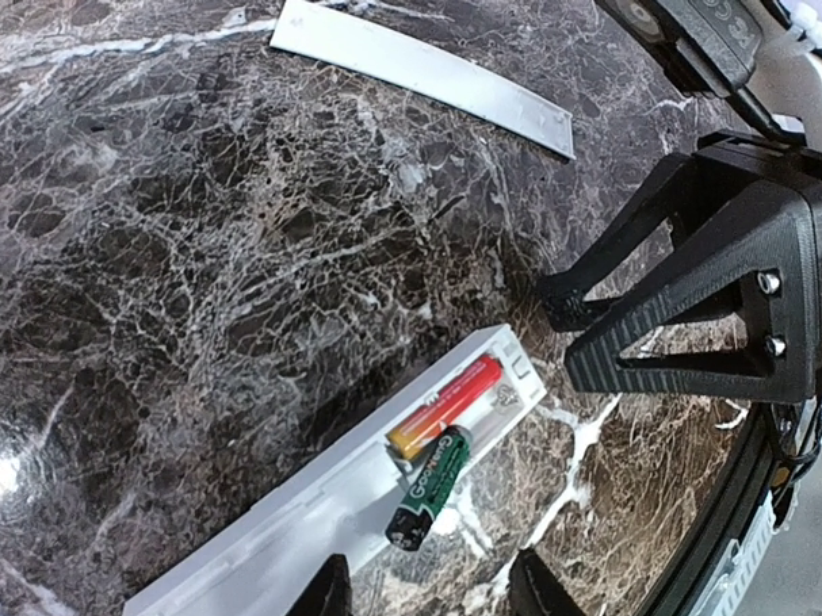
Pulling a blind down over this picture from the top, which disappears first: the dark green battery at x=420, y=508 or the white strip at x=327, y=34? Return JSON.
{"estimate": "the white strip"}
If you slide a card upward over the picture from the bottom, which of the dark green battery at x=420, y=508 or the white strip disappears sooner? Return JSON.
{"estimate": "the dark green battery"}
In the camera image, with column numbers increasing rightward, does the white strip have a larger or smaller column number than the gripper? Return JSON.
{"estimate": "smaller"}
To get closer to the white strip, which way should the gripper slide sideways in the camera's view, right or left? Return JSON.
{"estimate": "left"}
